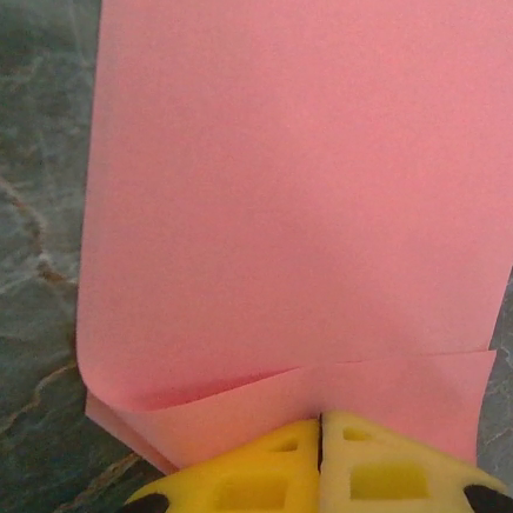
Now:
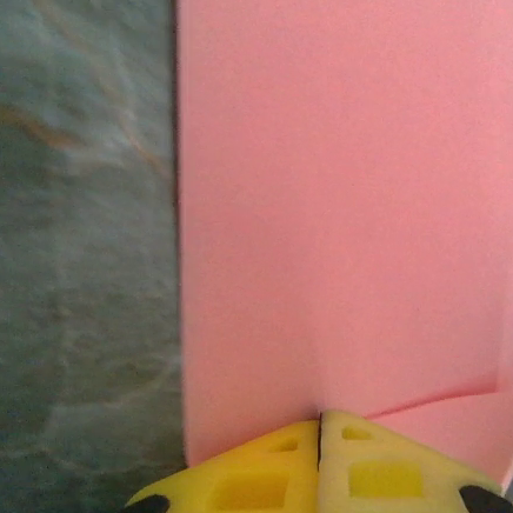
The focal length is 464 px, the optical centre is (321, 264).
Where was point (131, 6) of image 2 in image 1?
out of view
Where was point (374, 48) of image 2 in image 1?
out of view
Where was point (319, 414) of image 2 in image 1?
on the gripper
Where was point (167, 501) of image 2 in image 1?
on the gripper
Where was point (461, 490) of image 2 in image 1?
on the gripper
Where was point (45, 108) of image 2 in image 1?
out of view
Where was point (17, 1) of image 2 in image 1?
out of view
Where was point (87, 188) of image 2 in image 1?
out of view
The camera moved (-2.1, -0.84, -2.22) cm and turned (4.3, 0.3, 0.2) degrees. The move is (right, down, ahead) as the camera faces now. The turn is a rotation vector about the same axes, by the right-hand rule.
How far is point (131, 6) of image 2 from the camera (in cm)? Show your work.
Same point in image 1: out of view, so can't triangulate
Depth ≈ 5.9 cm
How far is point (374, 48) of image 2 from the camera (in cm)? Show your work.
Same point in image 1: out of view, so can't triangulate
Depth ≈ 8.3 cm
